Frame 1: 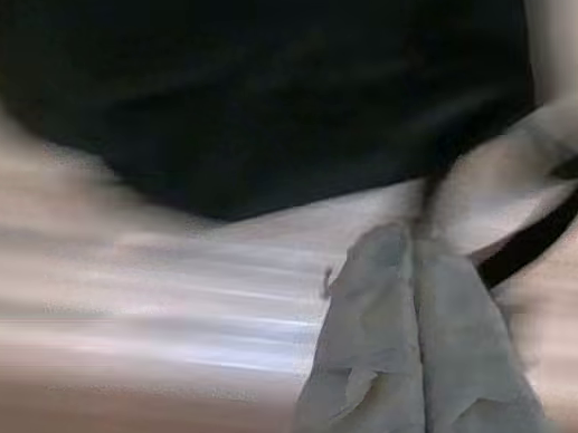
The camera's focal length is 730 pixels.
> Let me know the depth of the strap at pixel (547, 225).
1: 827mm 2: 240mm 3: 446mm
3
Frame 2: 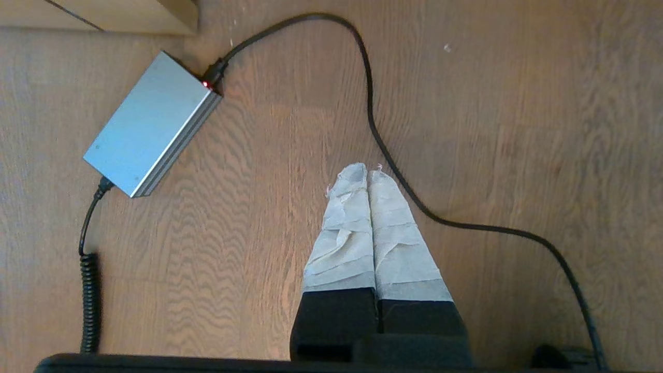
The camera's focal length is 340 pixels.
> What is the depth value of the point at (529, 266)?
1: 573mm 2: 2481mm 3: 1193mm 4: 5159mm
1
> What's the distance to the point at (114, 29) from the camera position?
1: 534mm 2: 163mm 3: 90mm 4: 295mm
1
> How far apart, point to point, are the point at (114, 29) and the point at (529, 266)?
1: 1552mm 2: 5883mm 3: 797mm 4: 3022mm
3
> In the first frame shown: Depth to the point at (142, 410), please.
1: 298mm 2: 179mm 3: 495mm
3
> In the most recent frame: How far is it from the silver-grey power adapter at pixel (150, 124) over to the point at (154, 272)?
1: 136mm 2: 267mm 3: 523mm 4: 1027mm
2
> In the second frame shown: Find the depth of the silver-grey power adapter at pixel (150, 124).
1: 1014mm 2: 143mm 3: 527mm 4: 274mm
3
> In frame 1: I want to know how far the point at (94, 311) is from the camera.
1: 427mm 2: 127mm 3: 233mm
1
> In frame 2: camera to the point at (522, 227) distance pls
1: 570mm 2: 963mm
1
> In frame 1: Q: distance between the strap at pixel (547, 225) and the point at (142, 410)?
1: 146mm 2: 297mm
2
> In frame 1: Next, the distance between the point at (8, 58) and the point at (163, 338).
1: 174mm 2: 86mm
1
